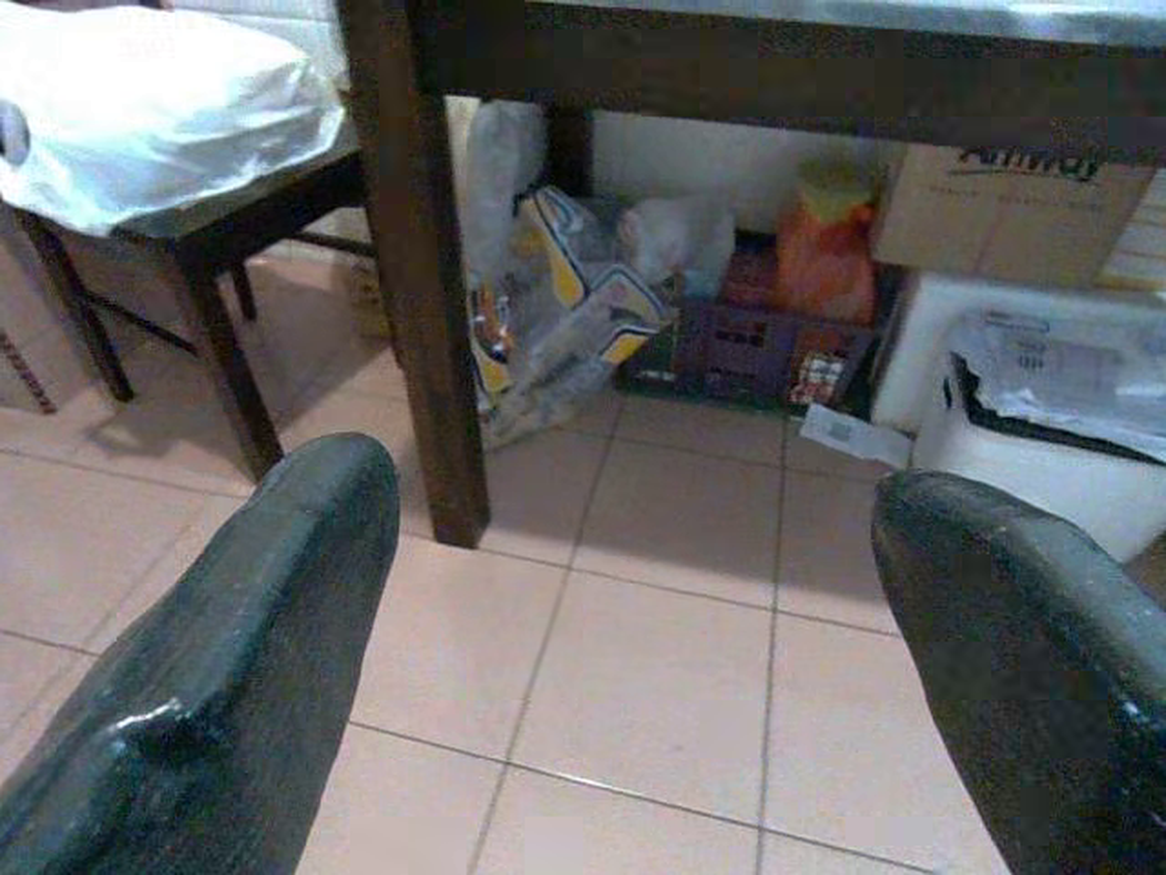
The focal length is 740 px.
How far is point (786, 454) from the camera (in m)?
1.173
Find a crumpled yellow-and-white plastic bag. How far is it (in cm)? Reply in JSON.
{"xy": [549, 299], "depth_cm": 105.4}
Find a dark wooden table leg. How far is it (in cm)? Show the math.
Position in the image: (414, 272)
Edge pixels: (381, 277), (460, 267)
Size in pixels = sqrt((460 - 381)^2 + (277 - 267)^2) = 80 px
Physical size: about 8.1 cm
Depth = focal length * physical size / size in pixels = 740 * 8.1 / 80 = 74.9 cm
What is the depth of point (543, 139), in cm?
120.3
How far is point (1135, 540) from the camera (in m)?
0.982
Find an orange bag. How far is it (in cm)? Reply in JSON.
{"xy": [831, 257], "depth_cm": 110.1}
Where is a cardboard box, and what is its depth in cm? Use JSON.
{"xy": [1022, 201], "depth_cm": 96.7}
